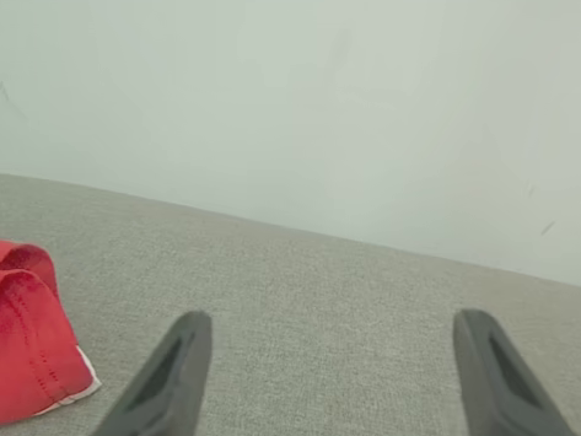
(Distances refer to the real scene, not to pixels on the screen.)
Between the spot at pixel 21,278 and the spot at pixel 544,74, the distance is 531 mm.
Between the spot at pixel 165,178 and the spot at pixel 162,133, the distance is 48 mm.
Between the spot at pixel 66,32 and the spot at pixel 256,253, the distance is 338 mm.
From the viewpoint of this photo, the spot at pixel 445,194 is 645 mm away.
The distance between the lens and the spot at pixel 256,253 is 423 mm.
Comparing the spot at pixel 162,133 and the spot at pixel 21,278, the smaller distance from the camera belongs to the spot at pixel 21,278.
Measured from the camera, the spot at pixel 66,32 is 615 mm away.
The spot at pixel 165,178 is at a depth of 656 mm.
